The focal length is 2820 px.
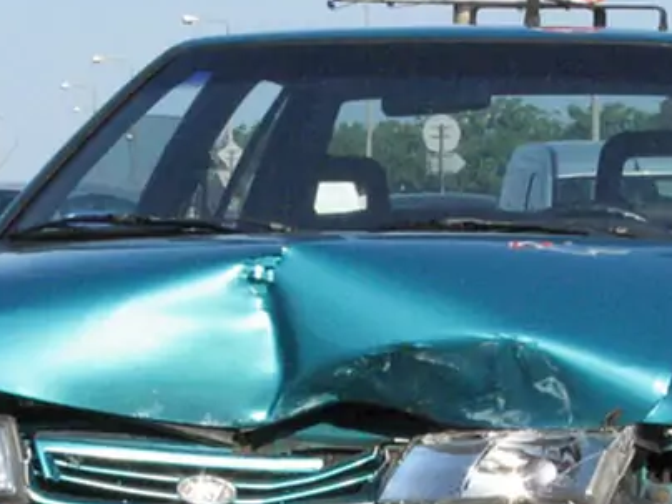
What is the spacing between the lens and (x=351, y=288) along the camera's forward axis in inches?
181

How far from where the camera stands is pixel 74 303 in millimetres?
4638

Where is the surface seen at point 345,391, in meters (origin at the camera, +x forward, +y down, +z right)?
(4.43, 0.22, 0.01)

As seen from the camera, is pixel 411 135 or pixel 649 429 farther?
pixel 411 135

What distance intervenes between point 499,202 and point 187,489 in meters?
1.45

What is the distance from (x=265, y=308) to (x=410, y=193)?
1.22 meters

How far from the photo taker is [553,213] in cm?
555

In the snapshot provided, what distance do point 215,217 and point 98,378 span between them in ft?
4.11

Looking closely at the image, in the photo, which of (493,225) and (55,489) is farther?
(493,225)

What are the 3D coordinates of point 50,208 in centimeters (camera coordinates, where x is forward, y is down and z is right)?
(586, -9, -59)

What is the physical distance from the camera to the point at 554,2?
7871mm

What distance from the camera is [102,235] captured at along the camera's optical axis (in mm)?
5575

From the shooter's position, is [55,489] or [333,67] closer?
[55,489]

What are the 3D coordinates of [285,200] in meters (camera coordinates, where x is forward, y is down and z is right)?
(5.90, -0.11, -0.11)

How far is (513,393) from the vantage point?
172 inches

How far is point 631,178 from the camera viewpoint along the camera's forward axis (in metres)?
5.79

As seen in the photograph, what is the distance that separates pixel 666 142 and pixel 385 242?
1.26m

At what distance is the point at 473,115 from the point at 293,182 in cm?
41

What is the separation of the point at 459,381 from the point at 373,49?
1.94 m

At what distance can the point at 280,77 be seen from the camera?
20.5 ft

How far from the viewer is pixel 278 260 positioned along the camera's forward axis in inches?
184
